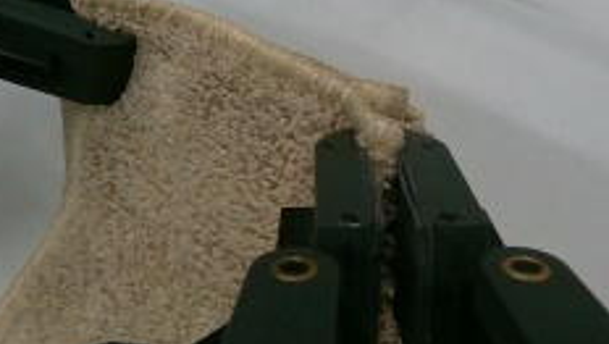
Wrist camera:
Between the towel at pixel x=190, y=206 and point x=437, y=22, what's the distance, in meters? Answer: 0.118
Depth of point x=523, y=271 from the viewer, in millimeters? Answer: 70
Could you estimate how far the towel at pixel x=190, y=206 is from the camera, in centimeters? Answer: 15.4
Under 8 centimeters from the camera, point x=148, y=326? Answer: nope
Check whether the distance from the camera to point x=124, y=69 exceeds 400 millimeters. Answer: nope
